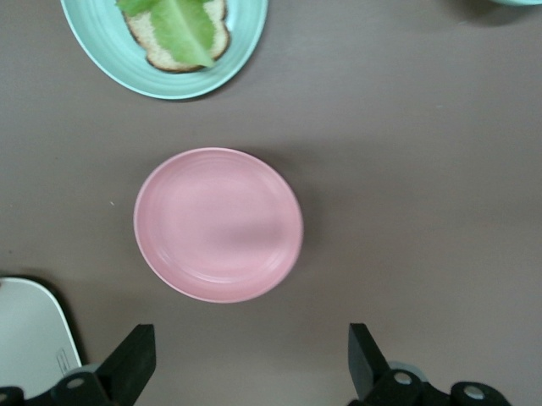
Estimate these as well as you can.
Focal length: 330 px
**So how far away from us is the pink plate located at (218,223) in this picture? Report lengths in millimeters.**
About 411mm.

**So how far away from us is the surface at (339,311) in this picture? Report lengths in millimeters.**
About 453mm.

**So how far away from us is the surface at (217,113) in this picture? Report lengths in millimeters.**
About 372mm.

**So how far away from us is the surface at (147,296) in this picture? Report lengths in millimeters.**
About 449mm.

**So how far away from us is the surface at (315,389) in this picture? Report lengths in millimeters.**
About 496mm.

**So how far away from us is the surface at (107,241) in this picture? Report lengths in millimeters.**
About 423mm.

